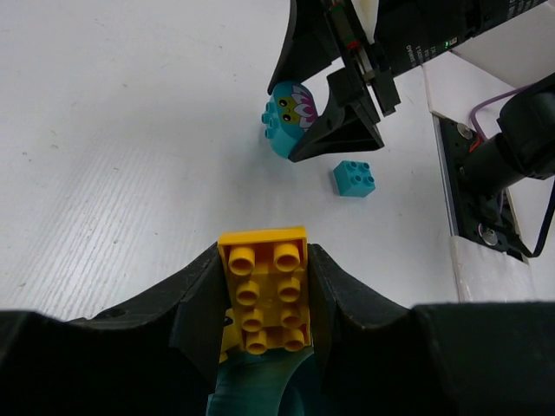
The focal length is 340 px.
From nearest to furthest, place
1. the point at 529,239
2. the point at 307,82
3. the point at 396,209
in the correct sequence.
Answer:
the point at 396,209, the point at 307,82, the point at 529,239

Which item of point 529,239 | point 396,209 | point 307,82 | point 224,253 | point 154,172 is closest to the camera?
point 224,253

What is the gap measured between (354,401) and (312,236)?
0.24 m

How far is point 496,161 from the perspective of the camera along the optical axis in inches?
15.50

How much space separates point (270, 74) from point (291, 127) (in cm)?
13.4

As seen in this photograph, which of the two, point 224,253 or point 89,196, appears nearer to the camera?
point 224,253

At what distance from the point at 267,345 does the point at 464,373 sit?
12.5 cm

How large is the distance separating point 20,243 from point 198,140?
153mm

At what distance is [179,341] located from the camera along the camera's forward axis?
7.4cm

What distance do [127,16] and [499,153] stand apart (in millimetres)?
428

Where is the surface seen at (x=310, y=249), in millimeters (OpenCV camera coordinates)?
(12, 14, 132)

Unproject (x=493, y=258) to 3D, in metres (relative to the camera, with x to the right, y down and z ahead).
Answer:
(0.254, 0.055, 0.400)

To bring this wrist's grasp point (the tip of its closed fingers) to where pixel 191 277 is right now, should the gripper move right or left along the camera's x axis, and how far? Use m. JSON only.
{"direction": "left", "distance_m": 0.021}

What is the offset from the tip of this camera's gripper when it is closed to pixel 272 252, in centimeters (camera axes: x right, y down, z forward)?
(0.3, -0.1, -1.9)

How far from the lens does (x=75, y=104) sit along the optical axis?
267 mm

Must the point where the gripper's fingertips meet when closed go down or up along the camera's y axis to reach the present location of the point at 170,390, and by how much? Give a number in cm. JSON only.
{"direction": "down", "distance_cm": 2.1}

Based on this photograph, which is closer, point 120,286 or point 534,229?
point 120,286

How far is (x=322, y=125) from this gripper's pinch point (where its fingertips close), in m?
0.13

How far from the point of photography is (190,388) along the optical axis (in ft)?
0.27

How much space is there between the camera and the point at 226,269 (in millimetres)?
129

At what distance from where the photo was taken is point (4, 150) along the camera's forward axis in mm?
230

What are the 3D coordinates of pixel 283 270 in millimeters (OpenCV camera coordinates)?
(1, 21, 126)

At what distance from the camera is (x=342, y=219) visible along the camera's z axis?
0.33m

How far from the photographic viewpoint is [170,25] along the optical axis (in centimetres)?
35.1

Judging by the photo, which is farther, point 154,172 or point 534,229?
point 534,229

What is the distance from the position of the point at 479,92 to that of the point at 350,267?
48.2 cm

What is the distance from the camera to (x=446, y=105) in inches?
20.45
